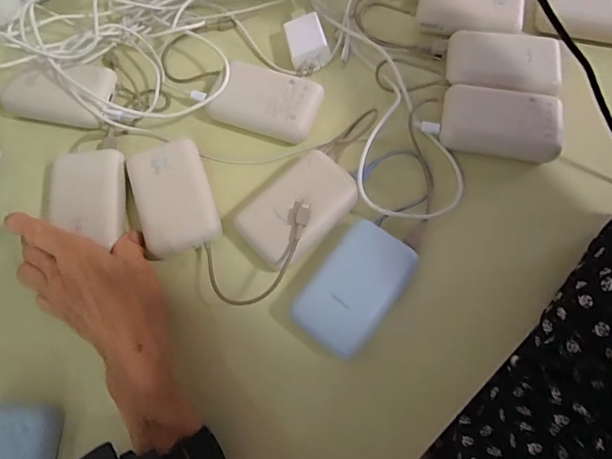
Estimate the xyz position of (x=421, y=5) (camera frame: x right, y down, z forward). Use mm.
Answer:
(121, -234, 451)

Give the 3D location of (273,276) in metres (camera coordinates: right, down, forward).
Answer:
(-0.028, 0.040, 0.362)

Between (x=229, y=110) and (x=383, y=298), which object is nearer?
(x=383, y=298)

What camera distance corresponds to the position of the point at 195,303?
1.154 feet

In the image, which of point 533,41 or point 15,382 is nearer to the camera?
point 15,382

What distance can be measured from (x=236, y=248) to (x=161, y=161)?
3.97 inches

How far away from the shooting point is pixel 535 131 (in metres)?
0.375

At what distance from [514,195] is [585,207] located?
59 mm

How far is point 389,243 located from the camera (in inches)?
13.77

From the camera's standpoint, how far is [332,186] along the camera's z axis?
0.366 meters

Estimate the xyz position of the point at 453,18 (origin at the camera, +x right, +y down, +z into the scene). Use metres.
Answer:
(0.146, -0.209, 0.426)

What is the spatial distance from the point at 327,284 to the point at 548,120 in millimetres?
243

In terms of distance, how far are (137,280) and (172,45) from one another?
273 millimetres

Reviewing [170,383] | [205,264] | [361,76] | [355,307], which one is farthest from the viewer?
[361,76]

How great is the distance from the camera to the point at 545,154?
1.231 feet

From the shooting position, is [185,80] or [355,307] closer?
[355,307]

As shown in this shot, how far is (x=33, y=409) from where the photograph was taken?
319mm

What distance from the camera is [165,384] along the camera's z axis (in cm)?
27.6

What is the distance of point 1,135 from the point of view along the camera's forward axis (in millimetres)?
426

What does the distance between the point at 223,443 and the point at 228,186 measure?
0.213m

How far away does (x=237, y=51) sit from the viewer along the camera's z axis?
1.520 ft

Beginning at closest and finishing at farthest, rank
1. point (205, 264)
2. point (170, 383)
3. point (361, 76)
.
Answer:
point (170, 383), point (205, 264), point (361, 76)

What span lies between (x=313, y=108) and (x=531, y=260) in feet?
0.762
